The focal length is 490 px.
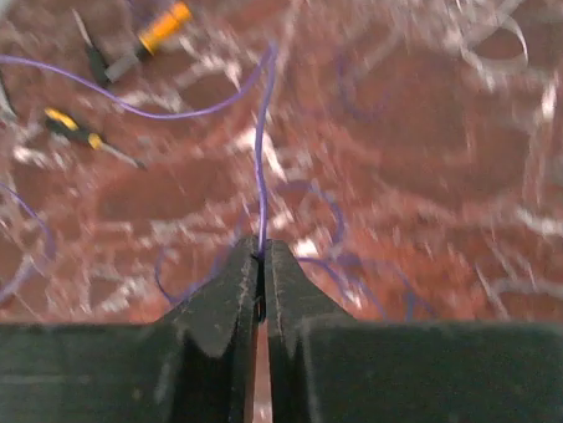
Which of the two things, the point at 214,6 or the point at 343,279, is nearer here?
the point at 343,279

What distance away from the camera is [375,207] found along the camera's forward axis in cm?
46.9

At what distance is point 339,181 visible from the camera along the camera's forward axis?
19.12 inches

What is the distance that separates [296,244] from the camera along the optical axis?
0.48m

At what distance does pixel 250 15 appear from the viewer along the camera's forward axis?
57.9 cm

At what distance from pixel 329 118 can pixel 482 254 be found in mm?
199

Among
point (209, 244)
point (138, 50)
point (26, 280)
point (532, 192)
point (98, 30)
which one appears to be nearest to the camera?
point (532, 192)

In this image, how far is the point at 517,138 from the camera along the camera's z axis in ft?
1.50

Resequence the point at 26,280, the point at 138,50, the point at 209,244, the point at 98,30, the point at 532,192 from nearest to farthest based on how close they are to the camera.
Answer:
the point at 532,192 → the point at 209,244 → the point at 26,280 → the point at 138,50 → the point at 98,30

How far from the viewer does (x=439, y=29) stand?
0.51 metres

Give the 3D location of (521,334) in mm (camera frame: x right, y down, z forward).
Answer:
(17, 9, 36)

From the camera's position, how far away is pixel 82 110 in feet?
1.95

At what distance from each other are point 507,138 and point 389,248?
15.3 cm

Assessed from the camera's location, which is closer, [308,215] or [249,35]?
[308,215]

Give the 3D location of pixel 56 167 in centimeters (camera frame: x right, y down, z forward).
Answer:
(-27.1, -5.3, 57.5)

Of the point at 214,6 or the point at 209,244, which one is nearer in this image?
the point at 209,244

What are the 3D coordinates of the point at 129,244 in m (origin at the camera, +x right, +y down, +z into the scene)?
(-0.162, 0.035, 0.518)

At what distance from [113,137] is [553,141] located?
46.5 centimetres

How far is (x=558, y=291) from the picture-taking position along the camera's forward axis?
0.41 meters

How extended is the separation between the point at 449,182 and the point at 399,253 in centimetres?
8.2

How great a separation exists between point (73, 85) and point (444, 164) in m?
0.46

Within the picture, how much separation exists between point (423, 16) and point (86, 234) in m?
0.44

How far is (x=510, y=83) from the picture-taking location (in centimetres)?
47.6
